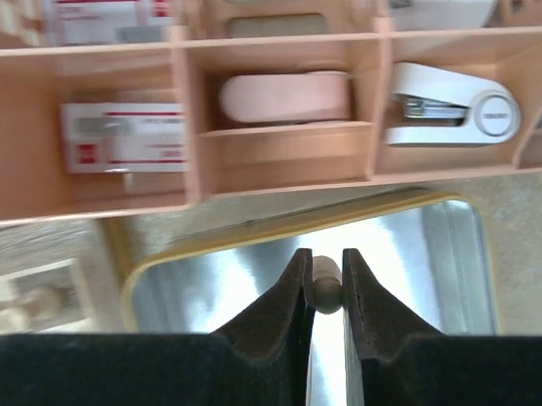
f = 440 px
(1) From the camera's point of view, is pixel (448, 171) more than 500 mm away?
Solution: No.
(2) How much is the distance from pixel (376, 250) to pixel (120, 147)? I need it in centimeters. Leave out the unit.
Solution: 15.7
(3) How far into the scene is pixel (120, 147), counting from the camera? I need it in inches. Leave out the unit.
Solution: 9.7
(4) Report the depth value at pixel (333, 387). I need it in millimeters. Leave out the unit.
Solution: 271
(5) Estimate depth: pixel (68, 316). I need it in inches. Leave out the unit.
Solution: 9.7
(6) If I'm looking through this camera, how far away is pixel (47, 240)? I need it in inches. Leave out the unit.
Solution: 9.5
